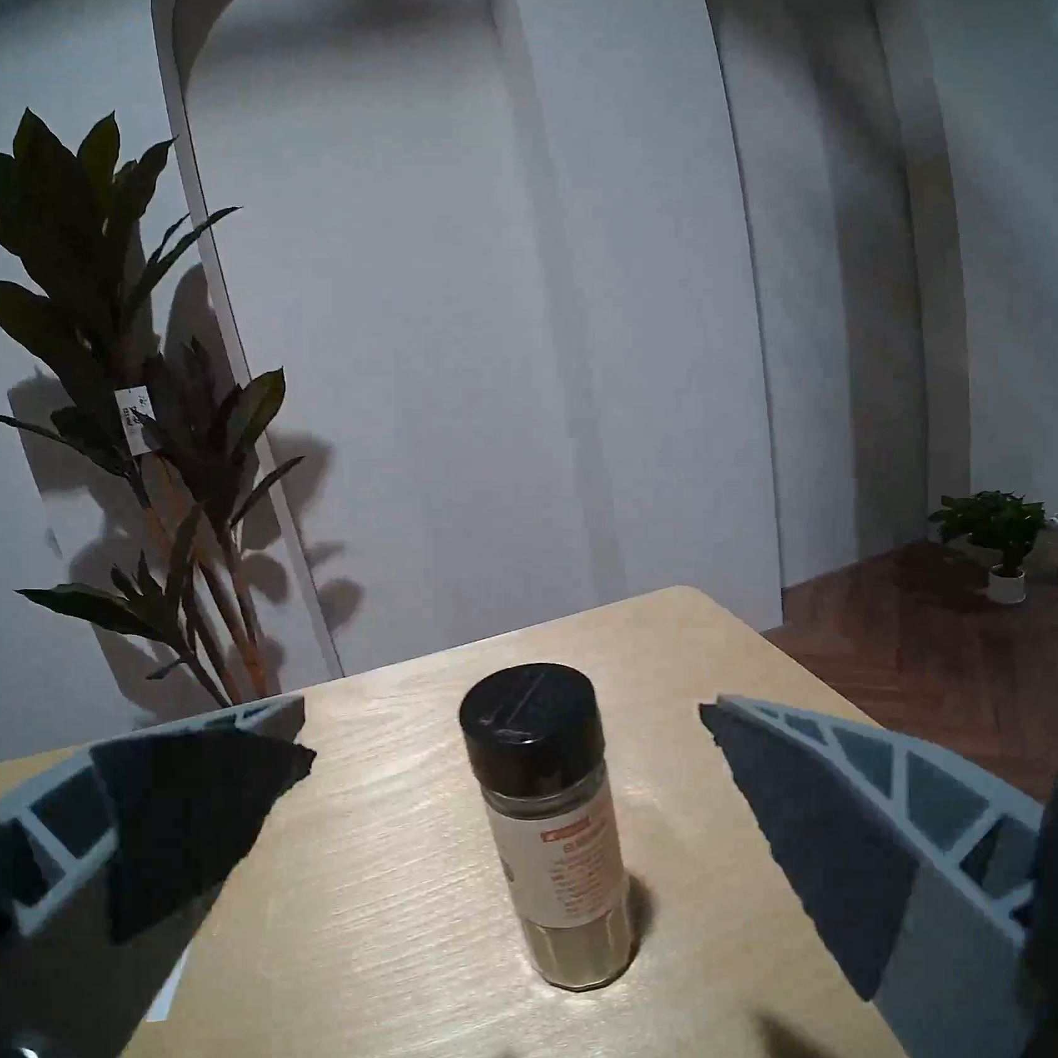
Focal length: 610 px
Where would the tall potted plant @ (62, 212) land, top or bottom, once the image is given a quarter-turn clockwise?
top

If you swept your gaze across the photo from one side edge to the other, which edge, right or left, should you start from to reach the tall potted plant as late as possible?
right

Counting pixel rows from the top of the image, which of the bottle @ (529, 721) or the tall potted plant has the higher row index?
the bottle

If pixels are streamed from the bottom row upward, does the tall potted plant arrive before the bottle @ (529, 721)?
no

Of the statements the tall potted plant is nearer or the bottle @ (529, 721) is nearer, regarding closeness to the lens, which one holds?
the bottle is nearer

